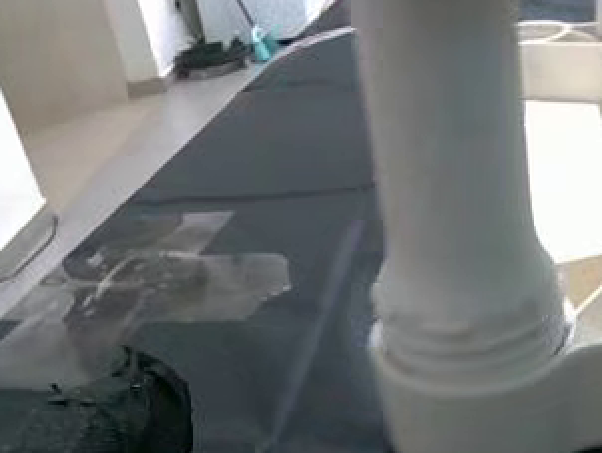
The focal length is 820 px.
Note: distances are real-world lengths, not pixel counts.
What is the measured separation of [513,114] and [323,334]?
0.166m

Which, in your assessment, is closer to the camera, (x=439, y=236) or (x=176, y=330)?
(x=439, y=236)

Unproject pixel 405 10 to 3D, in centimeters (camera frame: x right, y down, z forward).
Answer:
(2.2, -4.4, 17.2)

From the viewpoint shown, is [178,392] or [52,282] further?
[52,282]

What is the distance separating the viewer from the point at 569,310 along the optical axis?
0.211m

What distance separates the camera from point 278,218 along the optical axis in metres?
0.445

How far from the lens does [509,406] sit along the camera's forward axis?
206mm

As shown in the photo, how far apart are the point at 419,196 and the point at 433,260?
0.017m

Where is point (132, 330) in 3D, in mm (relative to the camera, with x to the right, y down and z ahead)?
(-74, 47, 363)

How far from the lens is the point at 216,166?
0.540m

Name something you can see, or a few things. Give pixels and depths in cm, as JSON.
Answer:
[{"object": "socket", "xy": [471, 386], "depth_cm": 20.7}]

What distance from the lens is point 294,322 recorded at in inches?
13.51

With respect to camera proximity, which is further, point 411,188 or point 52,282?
point 52,282

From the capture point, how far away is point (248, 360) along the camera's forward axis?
1.063 ft

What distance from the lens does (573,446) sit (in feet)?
0.735

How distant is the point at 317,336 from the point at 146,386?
24.1 centimetres

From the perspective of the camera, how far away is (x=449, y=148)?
0.184 metres

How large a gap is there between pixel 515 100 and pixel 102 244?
31.4cm
